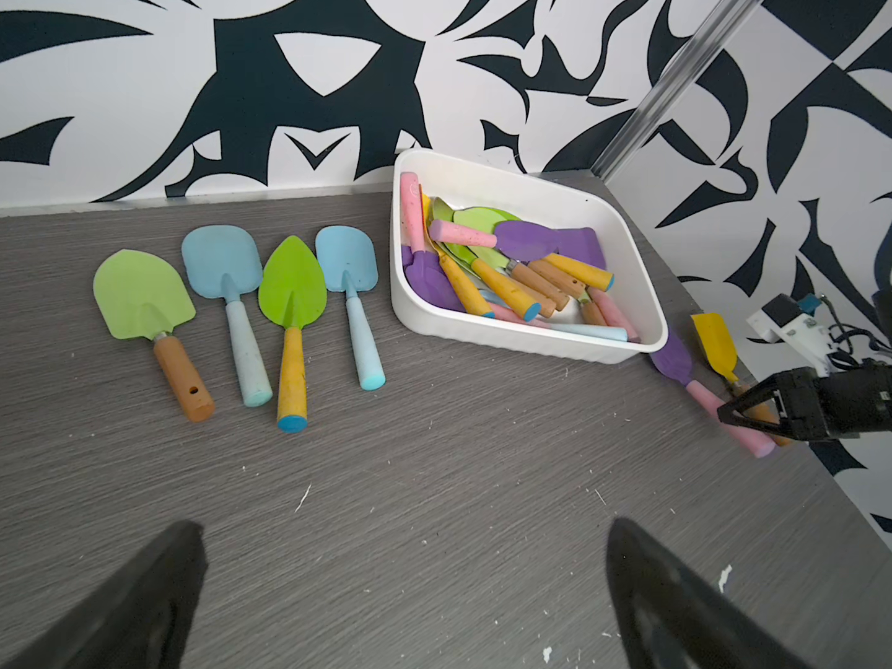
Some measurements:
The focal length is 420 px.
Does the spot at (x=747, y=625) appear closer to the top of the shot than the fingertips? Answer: no
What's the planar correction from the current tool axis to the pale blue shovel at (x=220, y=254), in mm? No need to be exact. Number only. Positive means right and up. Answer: (-188, -62)
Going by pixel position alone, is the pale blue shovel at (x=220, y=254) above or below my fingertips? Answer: above
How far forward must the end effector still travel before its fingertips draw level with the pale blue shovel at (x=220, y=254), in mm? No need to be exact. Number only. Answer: 363
